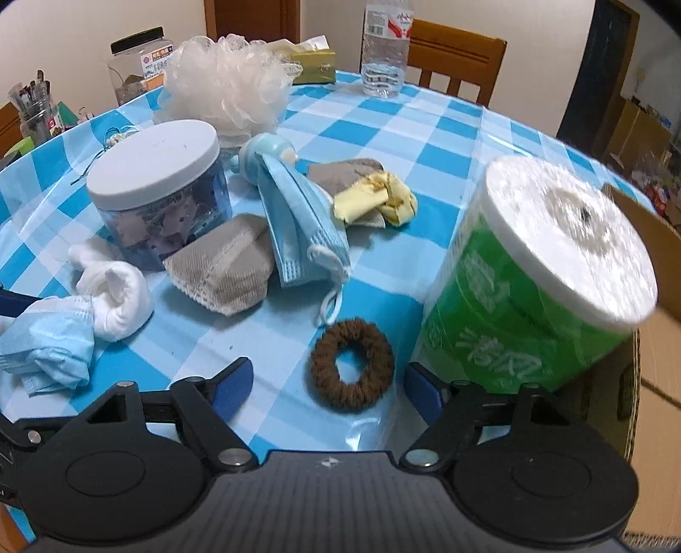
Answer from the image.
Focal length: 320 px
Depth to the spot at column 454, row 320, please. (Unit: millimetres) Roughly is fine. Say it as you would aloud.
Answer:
One hundred thirty-nine millimetres
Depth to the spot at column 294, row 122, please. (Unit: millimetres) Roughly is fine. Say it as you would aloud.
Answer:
Three hundred forty-seven millimetres
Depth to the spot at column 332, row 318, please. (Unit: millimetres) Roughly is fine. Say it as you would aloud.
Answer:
One hundred eighty-five millimetres
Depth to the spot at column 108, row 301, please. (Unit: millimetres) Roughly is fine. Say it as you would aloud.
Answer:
One hundred fifty-eight millimetres
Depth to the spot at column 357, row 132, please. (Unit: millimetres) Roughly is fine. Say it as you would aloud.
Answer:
Three hundred thirty-four millimetres
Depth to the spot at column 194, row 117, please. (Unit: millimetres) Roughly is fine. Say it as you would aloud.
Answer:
Two hundred forty millimetres
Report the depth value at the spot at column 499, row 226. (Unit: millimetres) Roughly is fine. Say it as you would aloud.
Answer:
Ninety-eight millimetres
